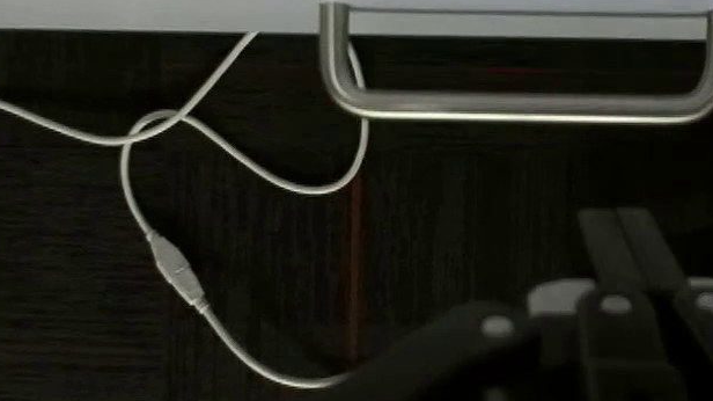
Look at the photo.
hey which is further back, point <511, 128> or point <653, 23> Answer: point <511, 128>
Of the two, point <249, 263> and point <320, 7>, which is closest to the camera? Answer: point <320, 7>
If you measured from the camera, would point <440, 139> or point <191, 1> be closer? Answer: point <191, 1>
